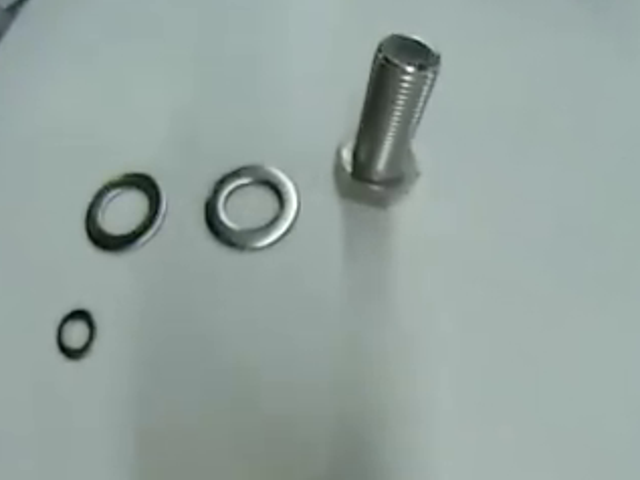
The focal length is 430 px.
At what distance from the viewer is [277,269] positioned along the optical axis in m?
0.152

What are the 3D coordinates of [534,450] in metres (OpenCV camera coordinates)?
(0.078, 0.073, 0.127)

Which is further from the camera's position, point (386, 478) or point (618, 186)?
point (618, 186)

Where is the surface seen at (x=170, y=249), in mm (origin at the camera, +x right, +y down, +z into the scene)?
(-56, 2, 154)

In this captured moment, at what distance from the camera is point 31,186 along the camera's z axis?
0.166 metres

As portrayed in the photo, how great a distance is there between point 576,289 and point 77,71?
269 mm

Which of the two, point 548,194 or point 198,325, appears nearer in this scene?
point 198,325

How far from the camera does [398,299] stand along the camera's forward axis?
0.490 ft

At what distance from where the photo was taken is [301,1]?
224mm

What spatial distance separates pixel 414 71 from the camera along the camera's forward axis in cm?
11.1

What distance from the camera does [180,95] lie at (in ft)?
0.614

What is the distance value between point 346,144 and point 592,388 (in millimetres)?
142

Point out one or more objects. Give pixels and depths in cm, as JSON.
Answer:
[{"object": "small washer", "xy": [77, 335], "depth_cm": 13.8}, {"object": "large bolt", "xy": [394, 107], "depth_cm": 12.4}, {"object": "white table", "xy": [592, 351], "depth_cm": 14.5}]

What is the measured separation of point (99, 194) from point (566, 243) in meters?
0.198

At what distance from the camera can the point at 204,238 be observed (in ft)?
0.512

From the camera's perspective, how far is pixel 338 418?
0.131 metres
